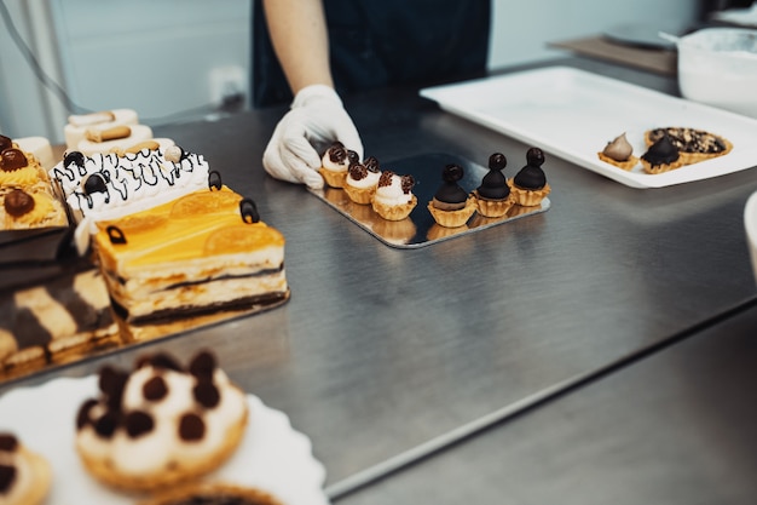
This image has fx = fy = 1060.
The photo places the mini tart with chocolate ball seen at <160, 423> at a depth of 28.1 in.
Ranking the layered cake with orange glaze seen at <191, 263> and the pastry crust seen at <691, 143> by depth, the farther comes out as the pastry crust.
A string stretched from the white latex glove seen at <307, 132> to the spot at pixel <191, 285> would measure 13.3 in.
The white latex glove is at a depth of 45.7 in.
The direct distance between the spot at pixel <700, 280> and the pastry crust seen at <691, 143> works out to 11.0 in.
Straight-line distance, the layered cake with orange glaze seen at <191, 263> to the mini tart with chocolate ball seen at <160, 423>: 7.2 in.
